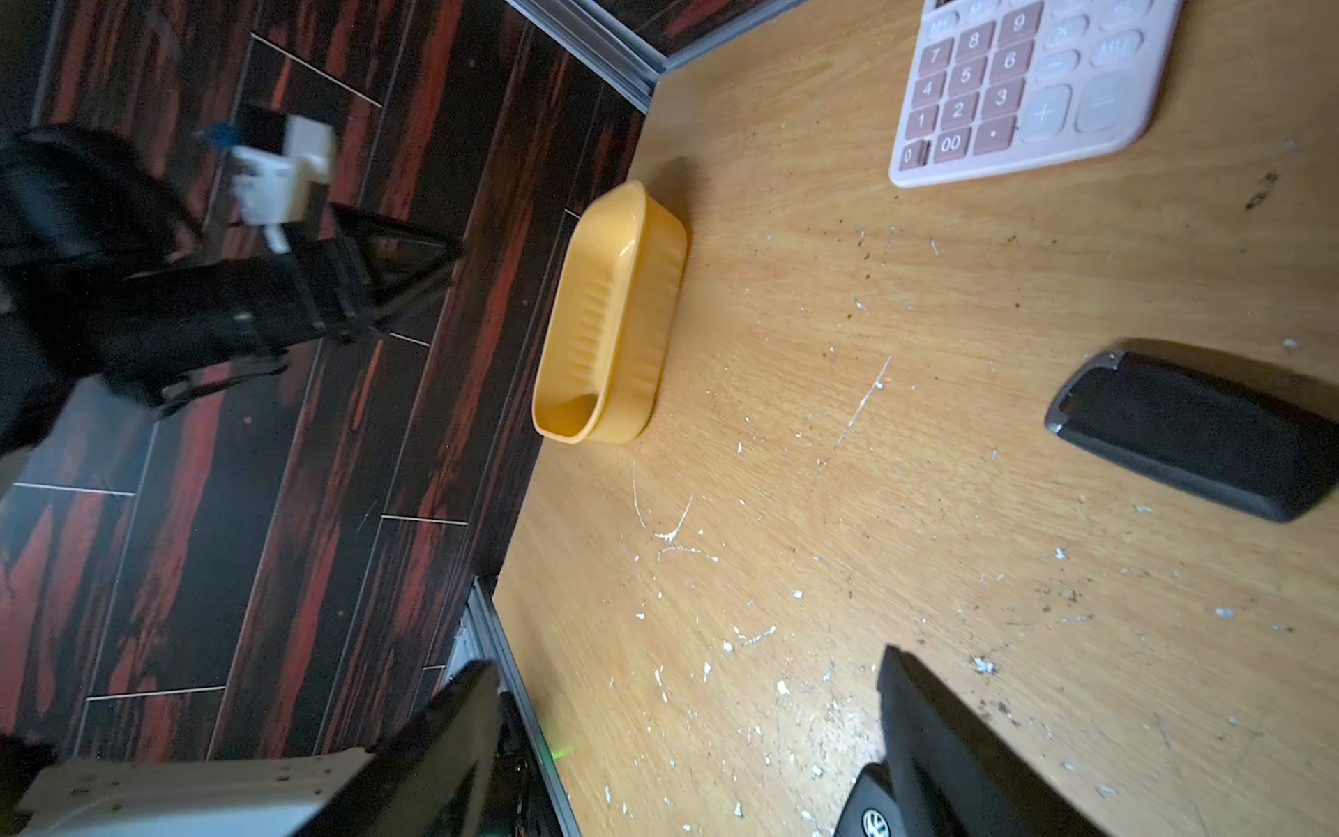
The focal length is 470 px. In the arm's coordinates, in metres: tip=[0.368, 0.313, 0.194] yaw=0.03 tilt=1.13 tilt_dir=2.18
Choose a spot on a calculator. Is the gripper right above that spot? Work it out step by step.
Calculator: at (1034, 79)
Going straight down, the gripper lands at: (998, 654)
Error right in the image ≈ 0.079 m
Error up in the image ≈ 0.245 m
Image right, in the arm's axes = (cos(yaw), sin(yaw)) = (cos(0.03), sin(0.03)) = (1.000, 0.030)
Image up, in the arm's axes = (-sin(yaw), cos(yaw)) = (-0.030, 1.000)
Move = error right * image right + error up * image up = 0.079 * (1.000, 0.030) + 0.245 * (-0.030, 1.000) = (0.072, 0.247) m
Goal = tip + move = (0.368, 0.313) + (0.072, 0.247) = (0.440, 0.560) m
Length of the move = sqrt(0.072^2 + 0.247^2) = 0.257 m
Lined up (within 0.02 m)? 0.257 >= 0.02, so no
